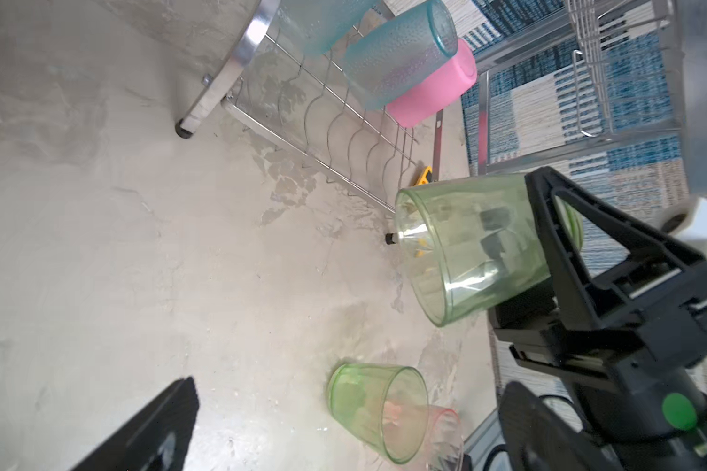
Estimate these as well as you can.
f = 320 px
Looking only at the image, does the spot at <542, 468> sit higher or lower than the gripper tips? lower
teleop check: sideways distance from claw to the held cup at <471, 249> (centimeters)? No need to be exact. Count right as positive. 7
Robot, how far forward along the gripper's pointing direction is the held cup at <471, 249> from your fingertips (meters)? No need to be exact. 0.09
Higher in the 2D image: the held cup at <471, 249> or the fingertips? the held cup at <471, 249>
